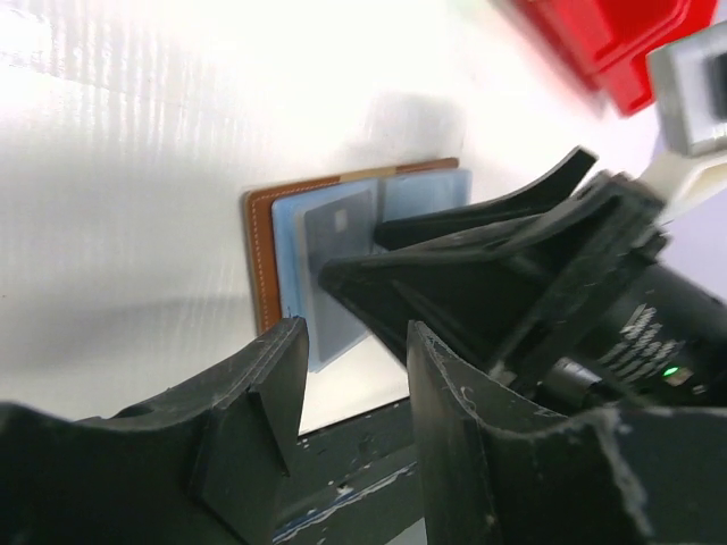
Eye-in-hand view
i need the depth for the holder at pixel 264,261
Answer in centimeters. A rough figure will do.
From the lens, the holder at pixel 264,261 is about 21cm away.

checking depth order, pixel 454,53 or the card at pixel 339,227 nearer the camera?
Between pixel 454,53 and the card at pixel 339,227, the one that comes first in depth is the card at pixel 339,227.

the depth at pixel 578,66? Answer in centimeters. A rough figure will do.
Pixel 578,66 has a depth from the camera of 39cm.

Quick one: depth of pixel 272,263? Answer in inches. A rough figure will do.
The z-distance from the camera to pixel 272,263 is 8in.

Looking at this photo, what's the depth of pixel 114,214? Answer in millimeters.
Seen from the camera, pixel 114,214 lies at a depth of 162mm.

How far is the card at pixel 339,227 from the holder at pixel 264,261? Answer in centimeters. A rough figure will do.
distance from the card at pixel 339,227 to the holder at pixel 264,261 is roughly 5cm

